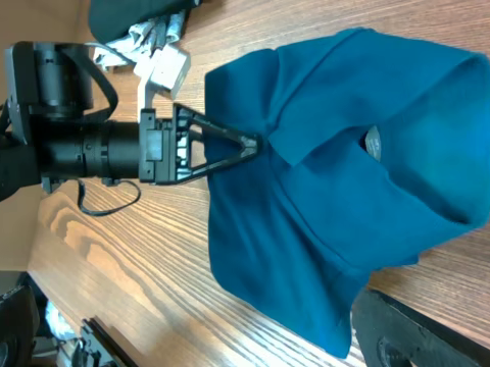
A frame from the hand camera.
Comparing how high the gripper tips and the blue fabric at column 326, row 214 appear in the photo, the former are lower.
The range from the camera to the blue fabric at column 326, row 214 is 27.7 cm.
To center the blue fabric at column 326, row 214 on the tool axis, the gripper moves 10.3 cm right and 6.8 cm down.
